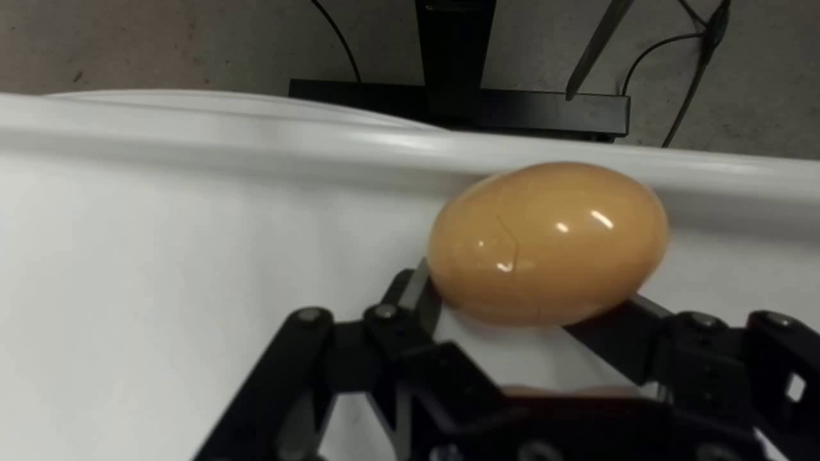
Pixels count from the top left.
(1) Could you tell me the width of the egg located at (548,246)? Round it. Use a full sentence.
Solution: For the egg located at (548,246), the width is 0.05 m.
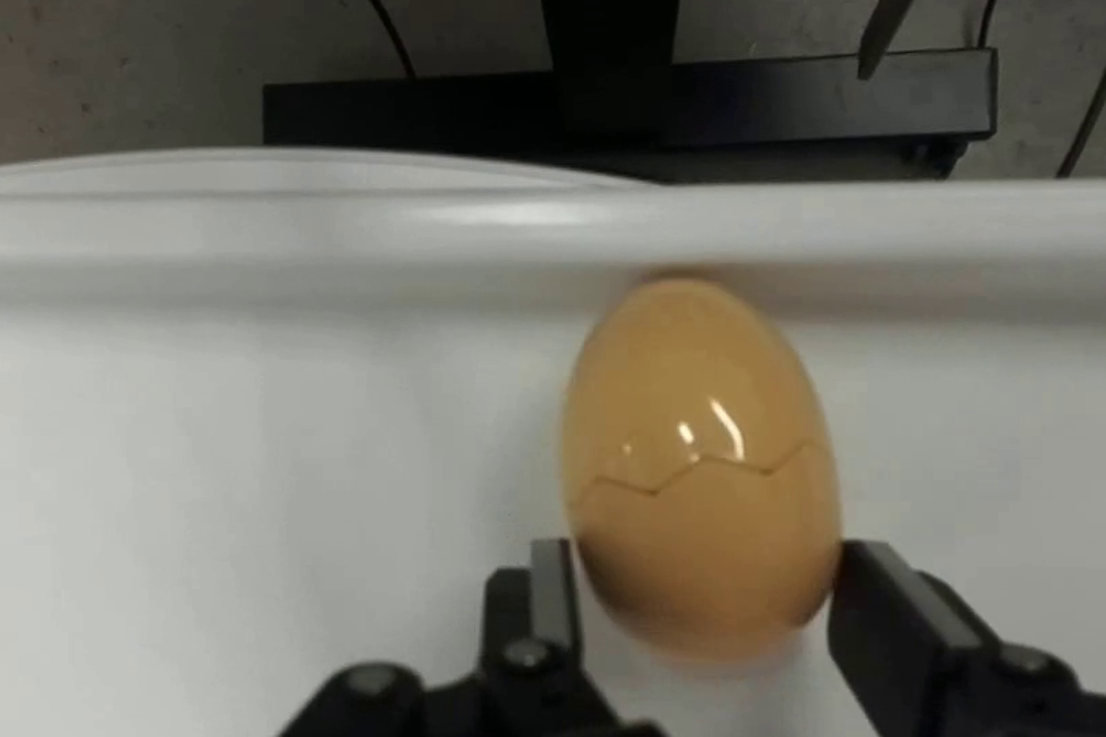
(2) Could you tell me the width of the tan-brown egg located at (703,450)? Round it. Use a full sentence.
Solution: For the tan-brown egg located at (703,450), the width is 0.04 m.
